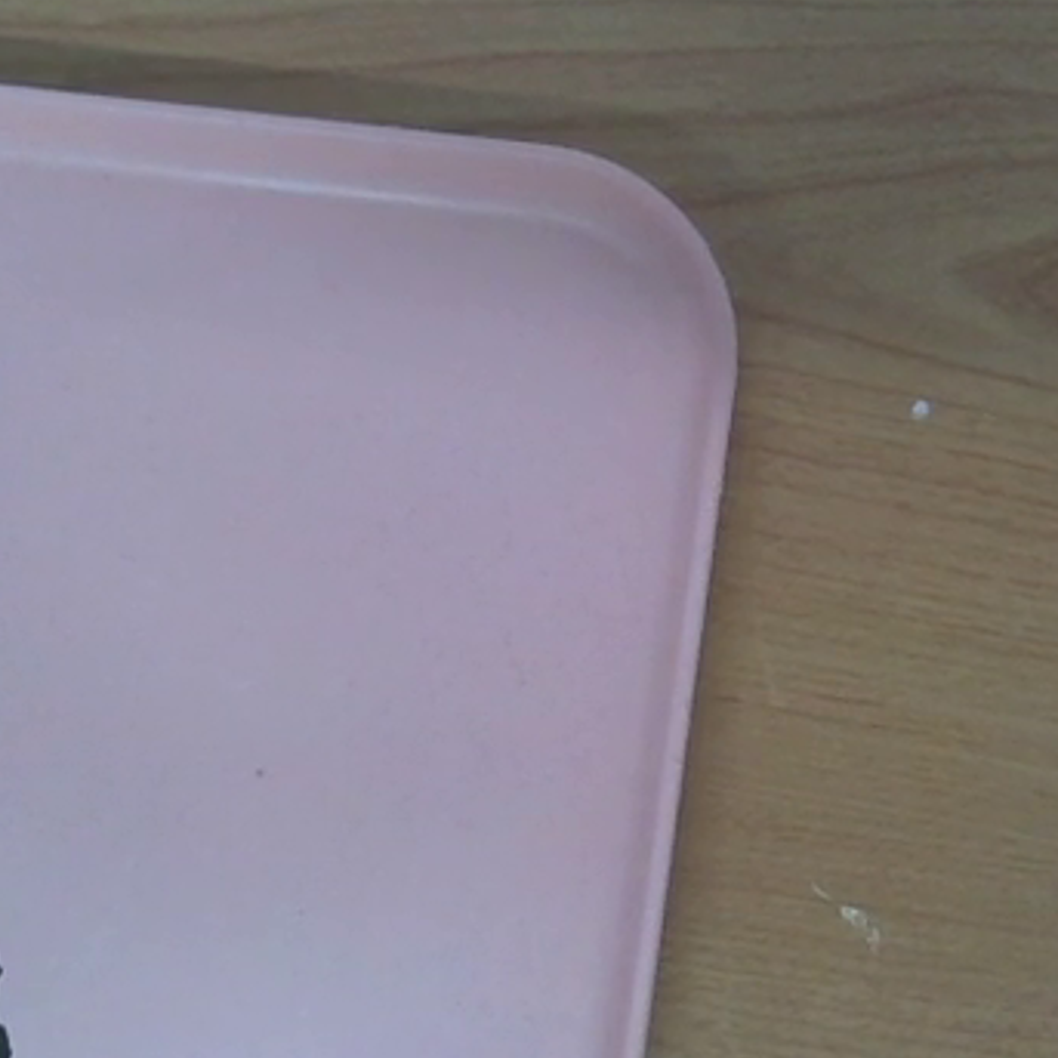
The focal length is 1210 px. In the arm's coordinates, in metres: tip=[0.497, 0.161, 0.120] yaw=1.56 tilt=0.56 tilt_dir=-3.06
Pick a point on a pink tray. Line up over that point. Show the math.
Pink tray: pixel (149, 519)
Spot straight below the gripper: (616, 813)
Gap right in the picture ≈ -0.080 m
Gap up in the picture ≈ 0.048 m
Picture right, in the arm's axes = (cos(yaw), sin(yaw)) = (cos(1.56), sin(1.56)) = (0.011, 1.000)
Picture up, in the arm's axes = (-sin(yaw), cos(yaw)) = (-1.000, 0.011)
Move = gap right * picture right + gap up * picture up = -0.080 * (0.011, 1.000) + 0.048 * (-1.000, 0.011) = (-0.049, -0.079) m
Target = tip + move = (0.497, 0.161) + (-0.049, -0.079) = (0.448, 0.082) m
Length of the move = sqrt((-0.049)^2 + (-0.079)^2) = 0.093 m
Lined up to begin with (within 0.02 m)? 0.093 >= 0.02, so no
